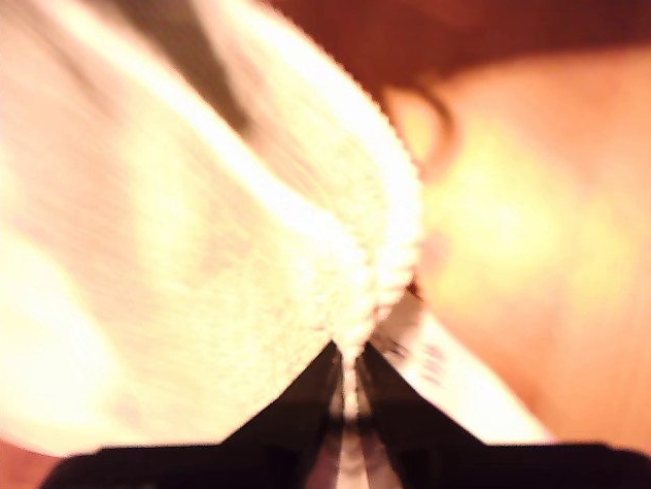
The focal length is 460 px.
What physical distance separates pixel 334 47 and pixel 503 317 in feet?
0.561

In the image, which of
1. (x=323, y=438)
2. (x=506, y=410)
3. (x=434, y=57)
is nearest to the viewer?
(x=323, y=438)

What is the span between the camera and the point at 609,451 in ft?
0.179

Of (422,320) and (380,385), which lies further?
(422,320)

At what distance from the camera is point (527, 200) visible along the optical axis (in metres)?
0.217

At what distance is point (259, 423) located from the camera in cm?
8.6

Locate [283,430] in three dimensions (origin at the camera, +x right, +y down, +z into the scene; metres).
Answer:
(-0.007, 0.033, 0.083)

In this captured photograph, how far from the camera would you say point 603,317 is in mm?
199

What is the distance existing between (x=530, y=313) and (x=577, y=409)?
0.143 feet

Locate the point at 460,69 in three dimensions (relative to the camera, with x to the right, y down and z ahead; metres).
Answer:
(0.069, -0.089, 0.240)

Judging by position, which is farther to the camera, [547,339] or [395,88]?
[395,88]

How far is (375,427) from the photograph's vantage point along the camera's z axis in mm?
93

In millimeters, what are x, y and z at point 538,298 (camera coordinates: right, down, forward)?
(96, 24, 208)

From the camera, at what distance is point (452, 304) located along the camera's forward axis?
218mm

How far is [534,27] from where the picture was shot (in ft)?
0.763

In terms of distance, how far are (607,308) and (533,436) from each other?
0.064m

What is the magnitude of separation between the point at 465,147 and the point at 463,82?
35 millimetres

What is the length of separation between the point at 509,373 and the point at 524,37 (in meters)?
0.164

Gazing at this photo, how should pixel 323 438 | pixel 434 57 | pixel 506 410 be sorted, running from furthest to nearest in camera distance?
1. pixel 434 57
2. pixel 506 410
3. pixel 323 438

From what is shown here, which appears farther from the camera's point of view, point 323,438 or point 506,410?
point 506,410

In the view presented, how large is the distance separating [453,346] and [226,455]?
0.562 ft

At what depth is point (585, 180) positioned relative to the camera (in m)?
0.212

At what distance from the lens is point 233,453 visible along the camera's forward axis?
57mm
